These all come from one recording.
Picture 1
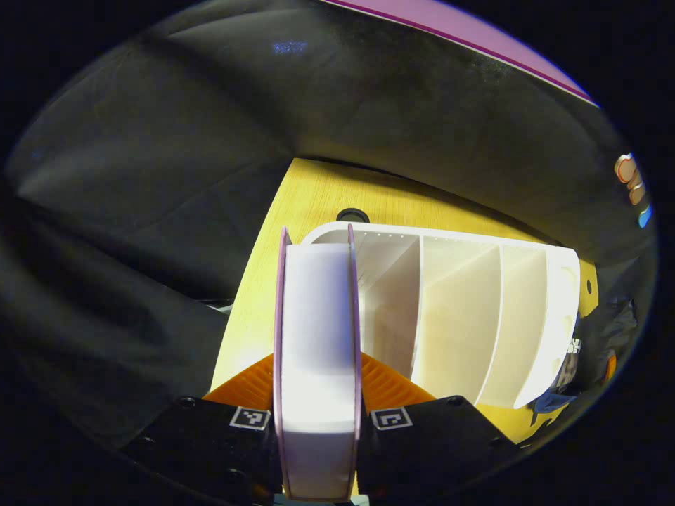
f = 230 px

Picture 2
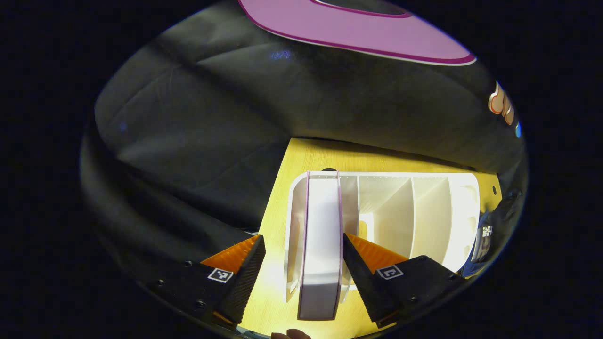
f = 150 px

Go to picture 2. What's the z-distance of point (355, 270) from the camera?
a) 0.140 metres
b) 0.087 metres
b

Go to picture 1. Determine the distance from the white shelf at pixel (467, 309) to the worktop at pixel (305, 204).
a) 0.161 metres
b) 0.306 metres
b

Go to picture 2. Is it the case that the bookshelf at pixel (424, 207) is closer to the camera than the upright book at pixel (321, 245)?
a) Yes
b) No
b

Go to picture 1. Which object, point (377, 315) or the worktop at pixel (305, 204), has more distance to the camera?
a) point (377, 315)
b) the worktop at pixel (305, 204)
b

